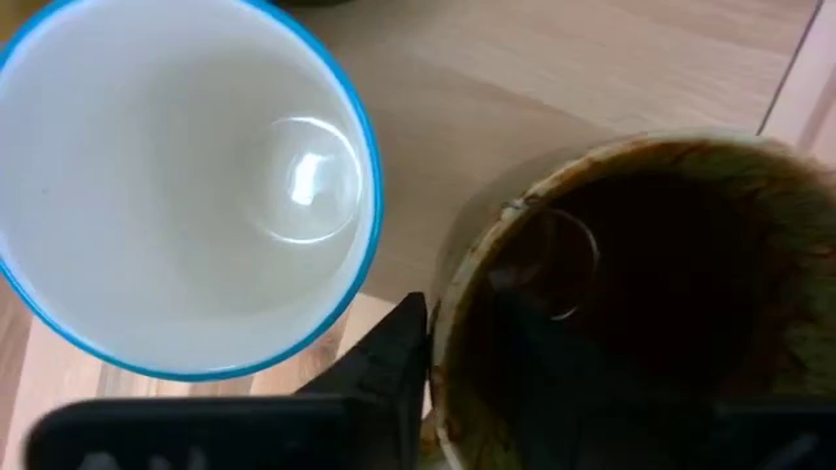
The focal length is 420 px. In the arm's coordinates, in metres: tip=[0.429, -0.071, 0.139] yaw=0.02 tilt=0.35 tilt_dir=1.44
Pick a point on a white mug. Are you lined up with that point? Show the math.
White mug: at (132, 76)
Going straight down, the gripper lands at: (461, 312)
Offset right in the image: about -0.069 m
Offset up in the image: about 0.051 m
Image right, in the arm's axes = (cos(yaw), sin(yaw)) = (cos(0.02), sin(0.02)) = (1.000, 0.020)
Image up, in the arm's axes = (-sin(yaw), cos(yaw)) = (-0.020, 1.000)
Move = offset right * image right + offset up * image up = -0.069 * (1.000, 0.020) + 0.051 * (-0.020, 1.000) = (-0.070, 0.050) m
Target = tip + move = (0.429, -0.071) + (-0.070, 0.050) = (0.359, -0.021) m
Distance to move = sqrt((-0.070)^2 + 0.050^2) = 0.086 m
Lined up (within 0.02 m)? 0.086 >= 0.02, so no
